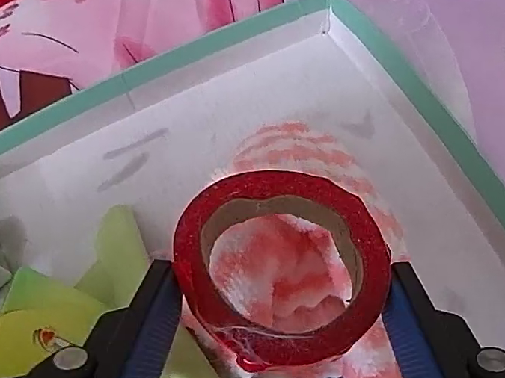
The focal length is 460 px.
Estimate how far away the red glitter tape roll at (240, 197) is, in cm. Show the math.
Physical size: about 5.2 cm
Edge pixels: (192, 311), (373, 221)
Size in pixels = sqrt((373 - 192)^2 + (311 - 221)^2) = 202 px
Depth = focal length * physical size / size in pixels = 460 * 5.2 / 202 = 11.8 cm
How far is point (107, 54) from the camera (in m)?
0.269
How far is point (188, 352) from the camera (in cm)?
13.5
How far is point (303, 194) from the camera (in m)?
0.124
